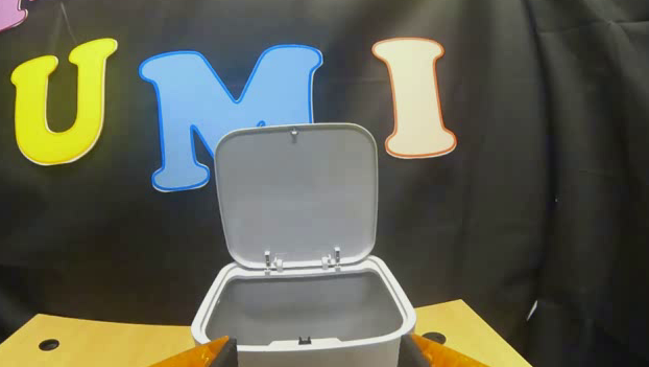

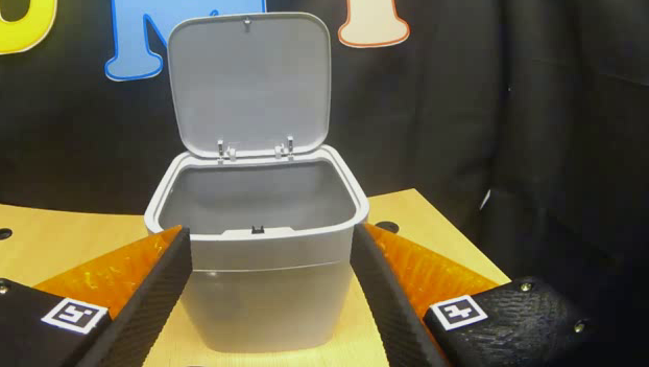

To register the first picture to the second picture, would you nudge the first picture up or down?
up
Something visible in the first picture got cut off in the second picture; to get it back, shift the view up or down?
up
